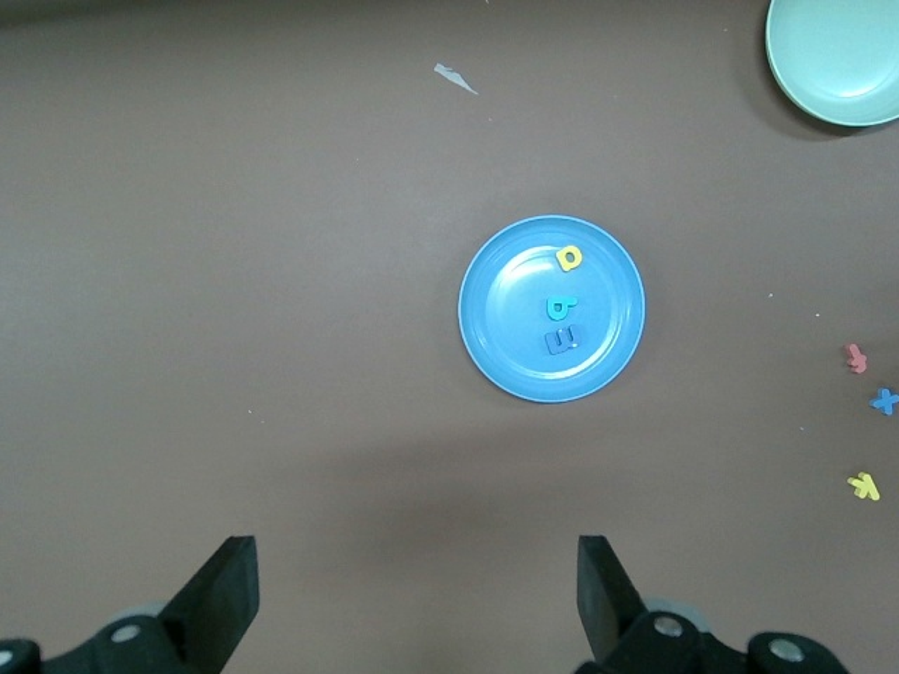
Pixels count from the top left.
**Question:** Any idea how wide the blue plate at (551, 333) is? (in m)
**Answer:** Best guess: 0.195 meters.

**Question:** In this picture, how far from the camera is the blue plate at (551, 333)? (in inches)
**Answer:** Estimated at 23.1 inches.

